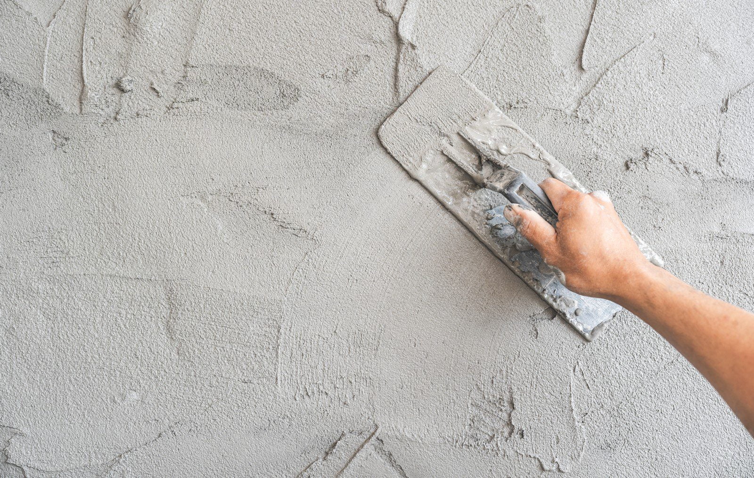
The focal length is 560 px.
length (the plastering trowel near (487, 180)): 28.5 cm
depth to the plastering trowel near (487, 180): 50.8 cm
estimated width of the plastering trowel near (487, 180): 10.3 cm
